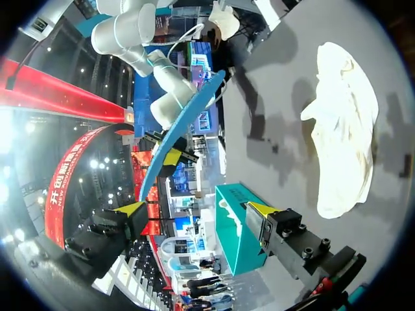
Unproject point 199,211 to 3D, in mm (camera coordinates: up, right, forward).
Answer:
(-2826, -191, 6481)

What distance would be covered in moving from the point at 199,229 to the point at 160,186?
277.9 centimetres

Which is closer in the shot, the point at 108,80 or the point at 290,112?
the point at 290,112

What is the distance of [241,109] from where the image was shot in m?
0.62

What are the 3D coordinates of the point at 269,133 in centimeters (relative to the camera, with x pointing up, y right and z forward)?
(7.6, 22.6, 43.1)

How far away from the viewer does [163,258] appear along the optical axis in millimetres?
4982

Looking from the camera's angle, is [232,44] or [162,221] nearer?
[232,44]

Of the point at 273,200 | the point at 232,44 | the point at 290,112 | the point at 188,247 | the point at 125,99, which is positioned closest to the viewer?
the point at 290,112

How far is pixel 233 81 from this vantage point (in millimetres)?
674

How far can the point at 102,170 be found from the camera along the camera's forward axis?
14.576 feet

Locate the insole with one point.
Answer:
[184,123]

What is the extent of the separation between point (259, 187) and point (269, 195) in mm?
76

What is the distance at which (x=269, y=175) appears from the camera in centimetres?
44.9

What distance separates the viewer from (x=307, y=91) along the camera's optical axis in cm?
22.9

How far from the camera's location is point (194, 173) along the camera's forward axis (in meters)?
6.52

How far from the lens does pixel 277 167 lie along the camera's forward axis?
397 mm

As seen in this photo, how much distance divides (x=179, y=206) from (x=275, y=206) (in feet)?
21.75

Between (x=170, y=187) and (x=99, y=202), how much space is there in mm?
3468
